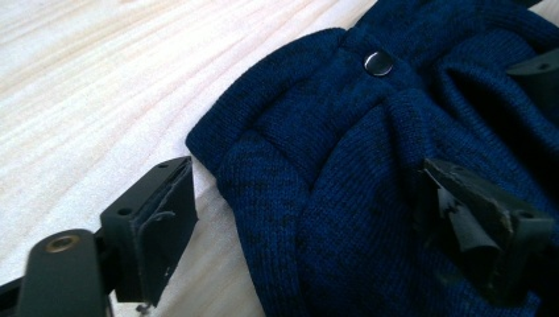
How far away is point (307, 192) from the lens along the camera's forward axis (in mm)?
90

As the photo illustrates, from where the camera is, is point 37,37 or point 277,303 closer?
point 277,303

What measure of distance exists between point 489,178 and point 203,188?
10.1cm

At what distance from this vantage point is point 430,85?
11.6 centimetres

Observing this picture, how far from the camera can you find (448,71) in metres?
0.110

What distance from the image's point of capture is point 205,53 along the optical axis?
14.0 cm

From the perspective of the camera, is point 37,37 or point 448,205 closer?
point 448,205

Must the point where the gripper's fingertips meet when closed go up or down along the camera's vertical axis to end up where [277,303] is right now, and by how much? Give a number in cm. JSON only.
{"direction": "down", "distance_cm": 3.4}

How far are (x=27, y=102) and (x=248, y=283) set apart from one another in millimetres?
117

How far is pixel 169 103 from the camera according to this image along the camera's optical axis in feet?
0.416

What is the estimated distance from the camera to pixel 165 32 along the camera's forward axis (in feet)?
0.465

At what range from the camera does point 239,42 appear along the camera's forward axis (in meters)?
0.145

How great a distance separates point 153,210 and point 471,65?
4.67 inches

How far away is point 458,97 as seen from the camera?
10.5 cm

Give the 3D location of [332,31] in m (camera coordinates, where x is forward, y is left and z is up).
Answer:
(0.124, -0.023, 0.055)

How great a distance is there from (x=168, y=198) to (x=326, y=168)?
4.8cm

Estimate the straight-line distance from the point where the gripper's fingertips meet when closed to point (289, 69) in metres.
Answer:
0.043

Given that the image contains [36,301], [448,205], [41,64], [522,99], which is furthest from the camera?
[41,64]

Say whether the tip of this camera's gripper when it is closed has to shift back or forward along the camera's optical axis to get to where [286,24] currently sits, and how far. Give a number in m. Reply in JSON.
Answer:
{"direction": "forward", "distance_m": 0.041}

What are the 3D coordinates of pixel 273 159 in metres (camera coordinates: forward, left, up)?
(0.092, 0.002, 0.000)

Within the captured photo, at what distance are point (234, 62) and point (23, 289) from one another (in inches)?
4.59

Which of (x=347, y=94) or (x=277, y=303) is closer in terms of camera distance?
(x=277, y=303)

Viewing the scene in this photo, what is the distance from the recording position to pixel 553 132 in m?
0.098

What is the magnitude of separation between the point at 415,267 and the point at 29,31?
186mm

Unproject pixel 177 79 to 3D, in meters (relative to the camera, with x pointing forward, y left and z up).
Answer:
(0.132, 0.047, 0.036)

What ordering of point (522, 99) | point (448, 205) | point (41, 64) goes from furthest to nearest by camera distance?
point (41, 64) → point (522, 99) → point (448, 205)

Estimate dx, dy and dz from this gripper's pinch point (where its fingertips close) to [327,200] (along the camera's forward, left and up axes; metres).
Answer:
(-0.026, -0.005, -0.005)
